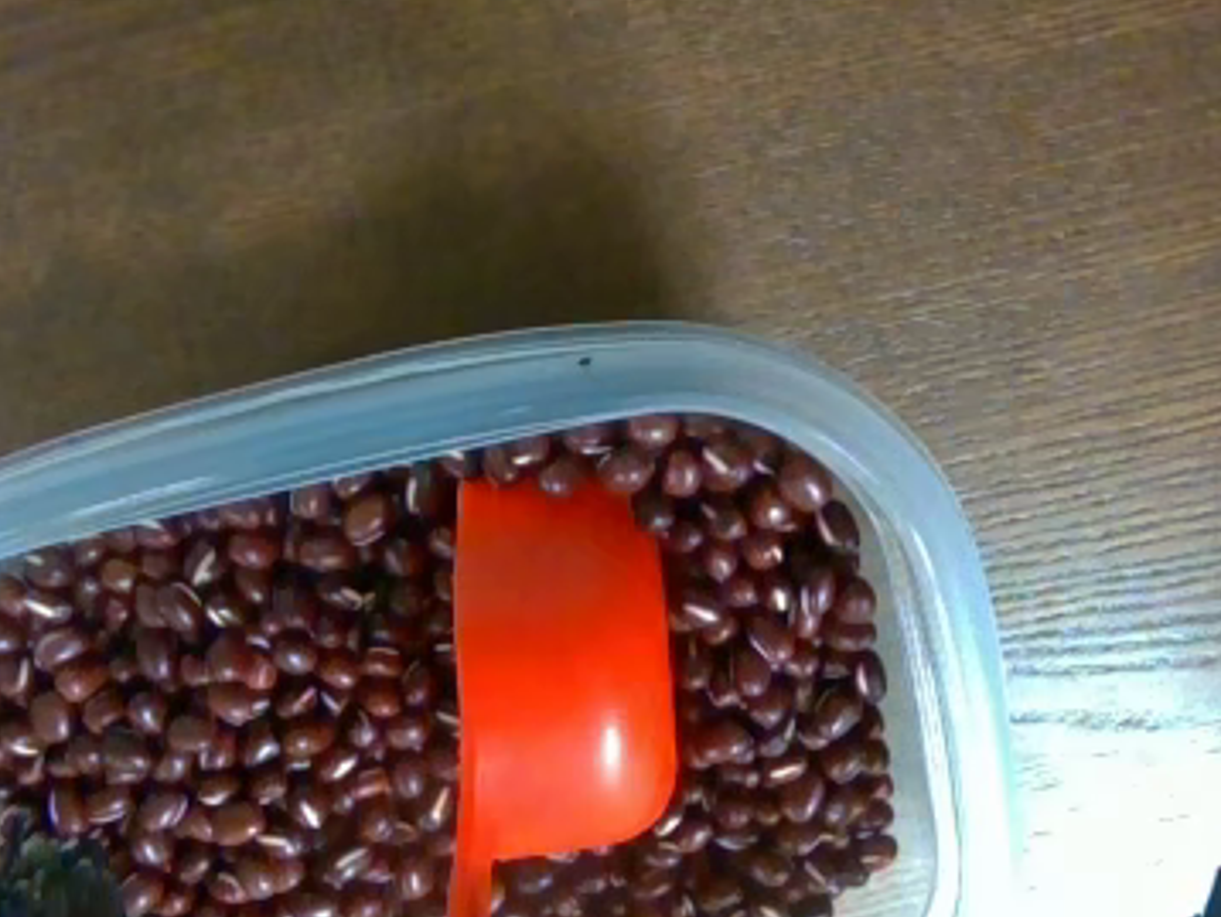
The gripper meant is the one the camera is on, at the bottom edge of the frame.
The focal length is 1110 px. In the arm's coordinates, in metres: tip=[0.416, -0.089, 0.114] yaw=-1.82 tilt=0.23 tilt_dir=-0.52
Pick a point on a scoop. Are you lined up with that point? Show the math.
Scoop: pixel (564, 686)
Going straight down, the gripper lands at: (648, 676)
Error right in the image ~ -0.011 m
Error up in the image ~ 0.000 m
Image right, in the arm's axes = (cos(yaw), sin(yaw)) = (cos(-1.82), sin(-1.82)) = (-0.247, -0.969)
Image up, in the arm's axes = (-sin(yaw), cos(yaw)) = (0.969, -0.247)
Move = error right * image right + error up * image up = -0.011 * (-0.247, -0.969) + 0.000 * (0.969, -0.247) = (0.003, 0.011) m
Goal = tip + move = (0.416, -0.089) + (0.003, 0.011) = (0.419, -0.078) m
Length of the move = sqrt(0.003**2 + 0.011**2) = 0.011 m
Lined up (within 0.02 m)? 0.011 < 0.02, so yes
